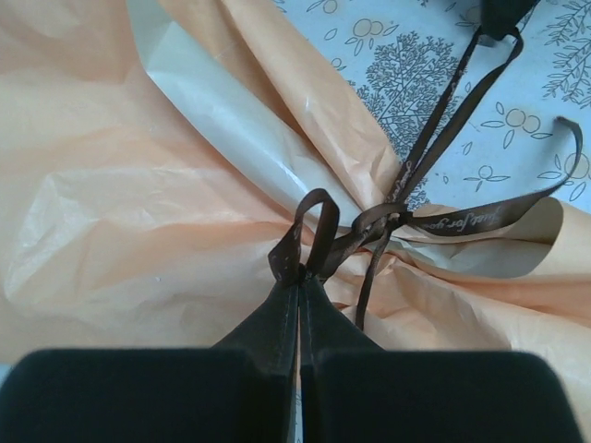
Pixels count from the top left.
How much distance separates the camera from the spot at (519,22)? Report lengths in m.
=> 0.202
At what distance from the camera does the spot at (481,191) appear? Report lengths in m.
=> 0.194
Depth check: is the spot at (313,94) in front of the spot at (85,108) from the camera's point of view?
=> yes
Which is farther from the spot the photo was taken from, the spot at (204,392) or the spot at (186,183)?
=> spot at (186,183)
